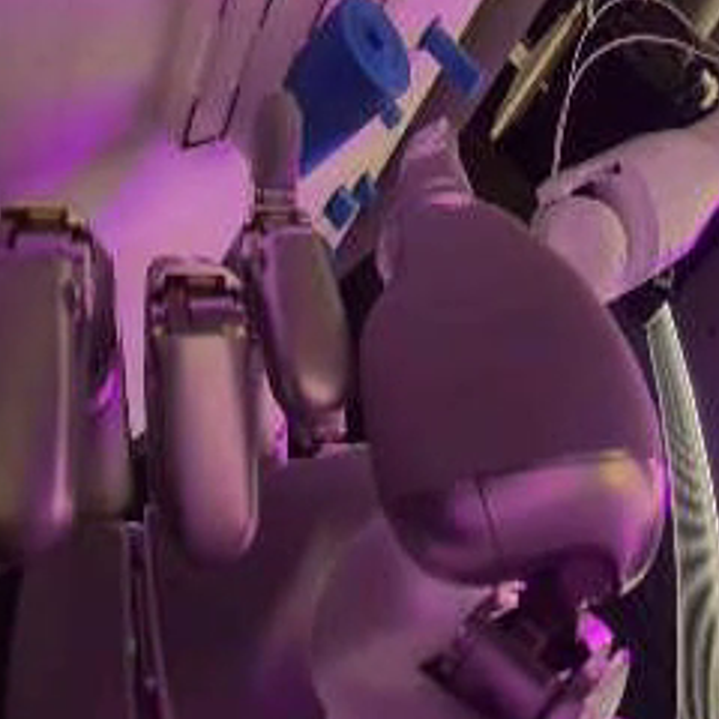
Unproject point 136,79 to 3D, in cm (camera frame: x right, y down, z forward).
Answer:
(-6.3, -5.9, 9.0)

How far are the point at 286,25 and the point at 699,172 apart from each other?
1.484ft

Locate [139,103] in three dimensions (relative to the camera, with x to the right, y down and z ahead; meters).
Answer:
(-0.065, -0.056, 0.096)

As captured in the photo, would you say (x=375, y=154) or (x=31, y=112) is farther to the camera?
(x=375, y=154)

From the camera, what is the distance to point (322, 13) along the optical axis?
110mm

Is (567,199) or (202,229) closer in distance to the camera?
(202,229)

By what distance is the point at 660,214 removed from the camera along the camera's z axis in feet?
1.042

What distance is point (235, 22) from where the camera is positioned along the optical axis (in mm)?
90

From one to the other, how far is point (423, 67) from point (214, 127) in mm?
203

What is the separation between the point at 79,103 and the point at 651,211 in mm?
428

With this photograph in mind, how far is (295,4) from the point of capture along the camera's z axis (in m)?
0.100

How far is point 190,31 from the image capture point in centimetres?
9.2

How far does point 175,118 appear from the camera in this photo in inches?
4.42

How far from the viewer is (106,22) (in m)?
0.070

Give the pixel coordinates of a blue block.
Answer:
(352, 73)

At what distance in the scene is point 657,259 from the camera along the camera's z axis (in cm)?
33.0
